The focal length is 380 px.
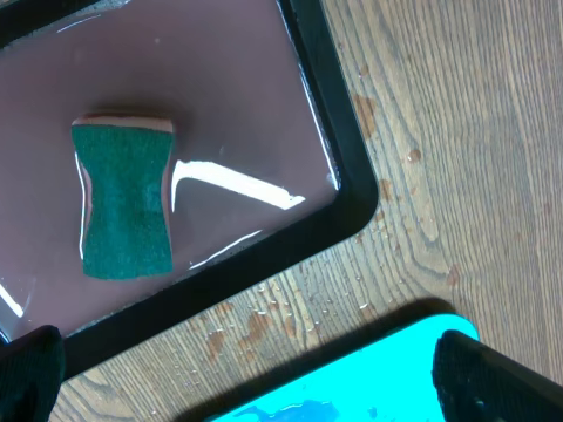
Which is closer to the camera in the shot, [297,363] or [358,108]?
[358,108]

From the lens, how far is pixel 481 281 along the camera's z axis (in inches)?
13.63

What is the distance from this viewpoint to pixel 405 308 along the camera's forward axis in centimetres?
33.2

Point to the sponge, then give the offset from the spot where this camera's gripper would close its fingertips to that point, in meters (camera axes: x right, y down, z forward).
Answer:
(123, 196), offset (-0.078, -0.042, 0.108)

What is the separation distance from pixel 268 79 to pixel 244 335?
0.620 feet

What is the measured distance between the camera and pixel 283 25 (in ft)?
0.73

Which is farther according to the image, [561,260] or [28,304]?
[561,260]

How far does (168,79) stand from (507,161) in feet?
0.86

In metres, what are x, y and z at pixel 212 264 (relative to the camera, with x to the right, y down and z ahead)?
(-0.048, 0.037, 0.261)

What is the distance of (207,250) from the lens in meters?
0.26

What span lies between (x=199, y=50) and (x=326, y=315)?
21.7cm

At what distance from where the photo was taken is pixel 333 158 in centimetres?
26.0

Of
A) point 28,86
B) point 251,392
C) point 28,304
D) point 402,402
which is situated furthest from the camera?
point 402,402

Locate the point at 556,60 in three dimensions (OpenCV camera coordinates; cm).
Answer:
(20.0, -11.0, 29.4)

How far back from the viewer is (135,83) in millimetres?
211

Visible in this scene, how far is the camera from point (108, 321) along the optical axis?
0.25m

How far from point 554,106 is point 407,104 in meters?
0.13

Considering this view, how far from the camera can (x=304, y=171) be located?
258mm
